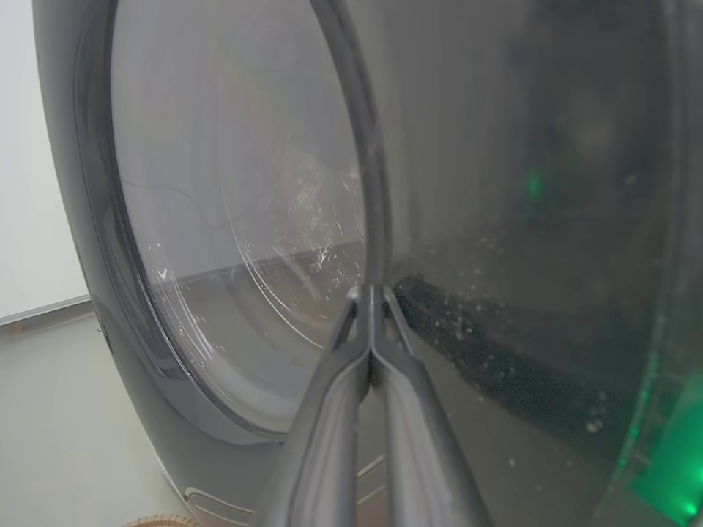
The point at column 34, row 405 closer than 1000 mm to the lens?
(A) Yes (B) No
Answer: A
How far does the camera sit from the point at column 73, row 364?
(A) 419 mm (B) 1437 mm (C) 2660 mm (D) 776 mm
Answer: D
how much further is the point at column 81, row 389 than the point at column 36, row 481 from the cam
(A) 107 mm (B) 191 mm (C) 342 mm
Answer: B
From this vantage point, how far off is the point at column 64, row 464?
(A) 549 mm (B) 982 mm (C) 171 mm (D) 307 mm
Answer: A
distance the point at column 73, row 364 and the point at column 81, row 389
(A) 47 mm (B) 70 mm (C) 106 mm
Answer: C
